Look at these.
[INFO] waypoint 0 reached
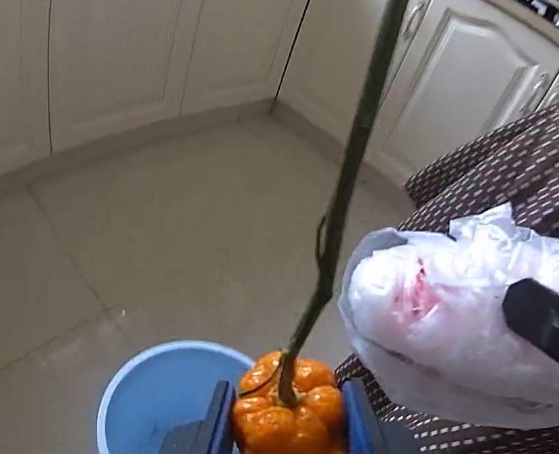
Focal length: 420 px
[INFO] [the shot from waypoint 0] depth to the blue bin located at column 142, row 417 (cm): 53
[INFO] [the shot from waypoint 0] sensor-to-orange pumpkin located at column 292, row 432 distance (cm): 9
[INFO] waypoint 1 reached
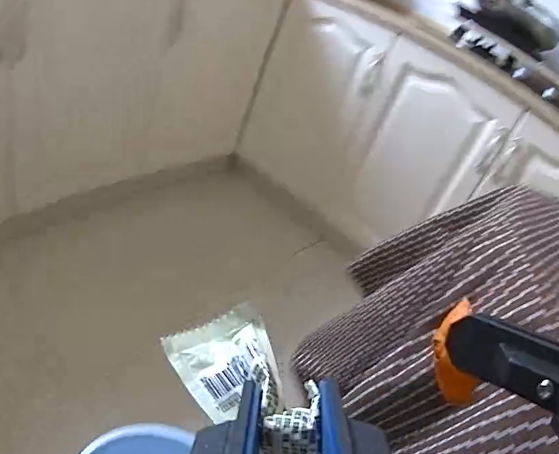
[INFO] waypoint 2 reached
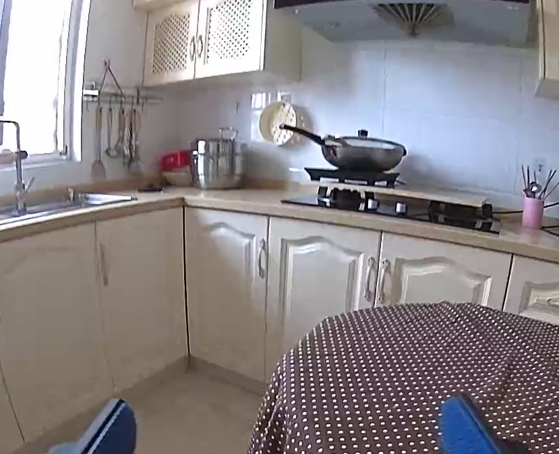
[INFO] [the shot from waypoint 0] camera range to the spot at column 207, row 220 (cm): 107
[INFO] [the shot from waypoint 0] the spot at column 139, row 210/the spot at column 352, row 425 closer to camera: spot at column 352, row 425
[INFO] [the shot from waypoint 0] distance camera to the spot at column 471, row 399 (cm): 13
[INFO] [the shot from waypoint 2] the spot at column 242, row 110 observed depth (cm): 209
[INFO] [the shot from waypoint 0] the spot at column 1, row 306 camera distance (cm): 72
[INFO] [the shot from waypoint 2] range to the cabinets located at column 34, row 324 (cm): 108
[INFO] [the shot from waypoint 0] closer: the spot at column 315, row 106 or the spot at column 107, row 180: spot at column 107, row 180
